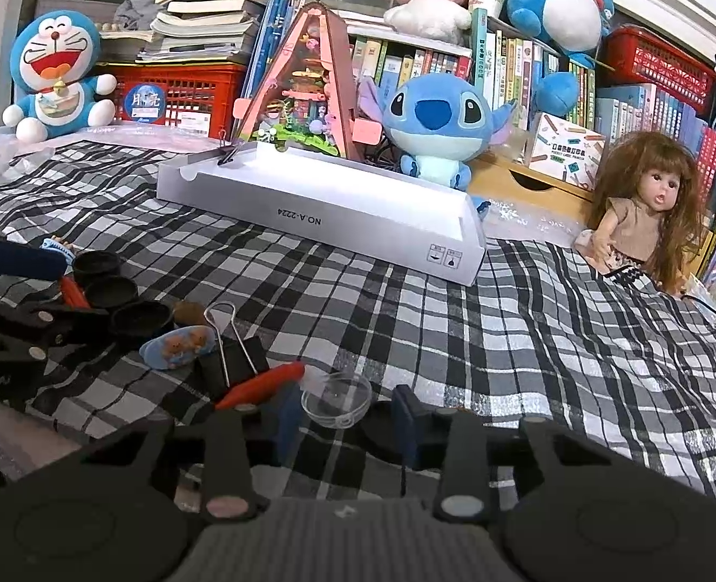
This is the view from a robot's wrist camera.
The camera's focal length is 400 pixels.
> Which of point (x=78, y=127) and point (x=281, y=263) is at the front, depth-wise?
point (x=281, y=263)
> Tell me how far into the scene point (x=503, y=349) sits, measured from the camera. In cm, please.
25.0
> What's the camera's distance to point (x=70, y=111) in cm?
52.8
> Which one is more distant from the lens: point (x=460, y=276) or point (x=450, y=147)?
point (x=450, y=147)
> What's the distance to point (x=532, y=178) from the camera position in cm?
58.2
